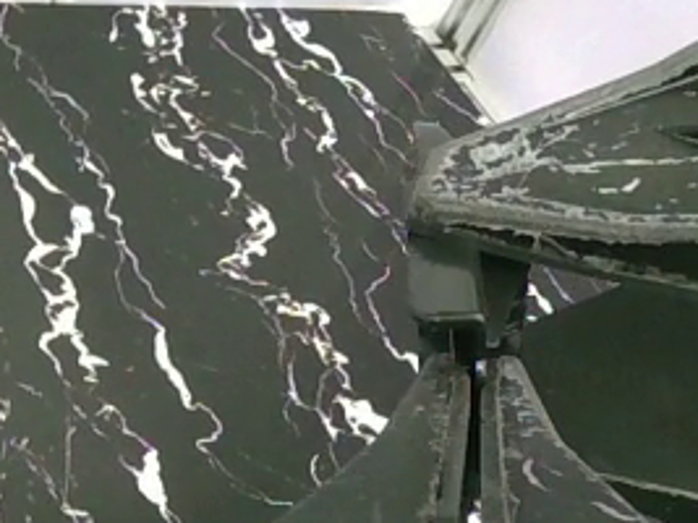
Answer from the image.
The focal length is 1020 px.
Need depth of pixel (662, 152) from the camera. 13.4 centimeters
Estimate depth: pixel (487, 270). 13.4 centimeters
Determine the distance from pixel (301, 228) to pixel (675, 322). 46.9 centimeters
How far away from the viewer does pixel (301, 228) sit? 64.2 centimeters
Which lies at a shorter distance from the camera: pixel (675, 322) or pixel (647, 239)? pixel (647, 239)
